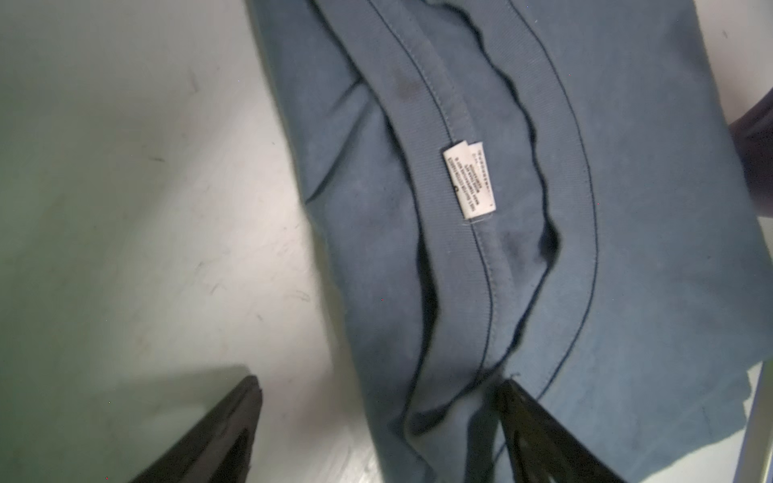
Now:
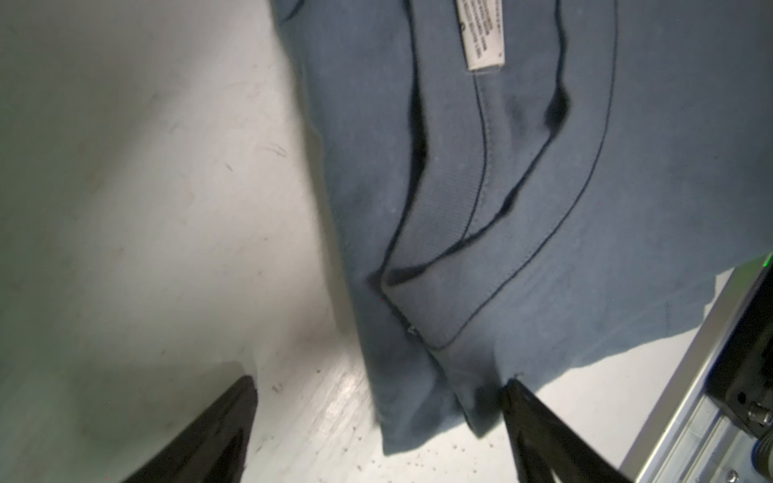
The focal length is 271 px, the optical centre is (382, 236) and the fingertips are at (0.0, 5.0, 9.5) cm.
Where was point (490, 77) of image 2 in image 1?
[485, 222]
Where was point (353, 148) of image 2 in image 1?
[370, 303]
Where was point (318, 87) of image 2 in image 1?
[339, 257]
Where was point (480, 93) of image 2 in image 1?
[478, 238]
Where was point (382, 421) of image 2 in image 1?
out of view
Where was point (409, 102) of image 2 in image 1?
[416, 255]
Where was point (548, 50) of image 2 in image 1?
[533, 191]
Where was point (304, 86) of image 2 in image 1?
[327, 256]
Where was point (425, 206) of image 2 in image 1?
[440, 351]
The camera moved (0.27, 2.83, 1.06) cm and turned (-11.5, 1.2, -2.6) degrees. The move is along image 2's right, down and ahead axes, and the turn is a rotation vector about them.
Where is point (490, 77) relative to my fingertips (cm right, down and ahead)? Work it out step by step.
Same point in image 1: (485, 222)
Lens distortion: small, but non-square pixels can throw off triangulation
Depth ≈ 9.2 cm
Right of the camera ≈ 3.7 cm
Down from the camera ≈ -5.1 cm
Offset = (right, down, depth) - fingertips = (3.7, -5.1, 9.2) - (0.0, 5.0, 9.5) = (3.7, -10.1, -0.3) cm
Between the fingers? no
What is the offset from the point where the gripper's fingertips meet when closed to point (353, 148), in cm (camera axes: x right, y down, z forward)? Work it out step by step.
Same point in image 1: (370, 303)
Lens distortion: small, but non-square pixels can throw off triangulation
Depth ≈ 8.6 cm
Right of the camera ≈ -0.9 cm
Down from the camera ≈ -2.6 cm
Offset = (right, down, depth) - fingertips = (-0.9, -2.6, 8.6) - (0.0, 5.0, 9.5) = (-0.9, -7.6, -0.9) cm
Between the fingers? no
